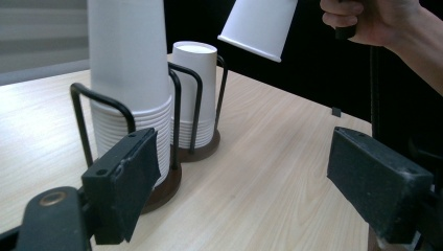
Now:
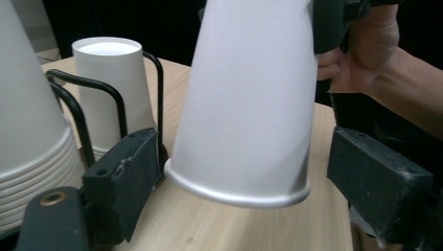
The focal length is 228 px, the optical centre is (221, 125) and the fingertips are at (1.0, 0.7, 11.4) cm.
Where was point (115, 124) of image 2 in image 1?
[192, 106]
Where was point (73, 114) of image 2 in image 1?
[175, 87]
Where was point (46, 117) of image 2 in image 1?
[164, 84]
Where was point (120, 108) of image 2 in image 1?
[199, 90]
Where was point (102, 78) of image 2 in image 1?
[190, 68]
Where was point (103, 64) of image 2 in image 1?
[192, 58]
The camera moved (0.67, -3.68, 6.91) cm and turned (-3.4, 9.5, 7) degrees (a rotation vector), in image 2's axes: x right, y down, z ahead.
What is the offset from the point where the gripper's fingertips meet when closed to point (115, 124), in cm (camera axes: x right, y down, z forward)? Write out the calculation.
Same point in image 1: (192, 106)
Lens distortion: small
Corrected for the turn = (192, 106) rotated by (3.4, -9.5, -7) degrees = (149, 98)
Disparity in x = 149 − 115 = 34 px
Pixels from centre = 149 − 221 = -72 px
Depth = (focal length × move right − pixels from centre × move ahead) / disparity = (228 × 0.67 − (-72) × 6.91) / 34 = (152.76 − (-497.52)) / 34 = 650.28 / 34 = 19.1 cm
Right of the camera = (x − centre x) × depth / focal length = (115 − 221) × 19.1 / 228 = -8.9 cm
Down from the camera = (y − centre y) × depth / focal length = (124 − 125) × 19.1 / 228 = -0.1 cm
Offset = (right, down, depth) − fingertips = (-8.9, -0.1, 19.1) − (1.0, 0.7, 11.4) = (-9.9, -0.8, 7.7) cm
Would the fingertips close on that exact spot? no
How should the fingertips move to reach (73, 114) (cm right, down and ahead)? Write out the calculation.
Same point in image 1: (175, 87)
Lens distortion: small
Corrected for the turn = (175, 87) rotated by (3.4, -9.5, -7) degrees = (128, 79)
Disparity in x = 128 − 73 = 55 px
Pixels from centre = 128 − 221 = -93 px
Depth = (focal length × move right − pixels from centre × move ahead) / disparity = (228 × 0.67 − (-93) × 6.91) / 55 = (152.76 − (-642.63)) / 55 = 795.39 / 55 = 14.5 cm
Right of the camera = (x − centre x) × depth / focal length = (73 − 221) × 14.5 / 228 = -9.4 cm
Down from the camera = (y − centre y) × depth / focal length = (114 − 125) × 14.5 / 228 = -0.7 cm
Offset = (right, down, depth) − fingertips = (-9.4, -0.7, 14.5) − (1.0, 0.7, 11.4) = (-10.4, -1.4, 3.1) cm
Would the fingertips close on that exact spot? no
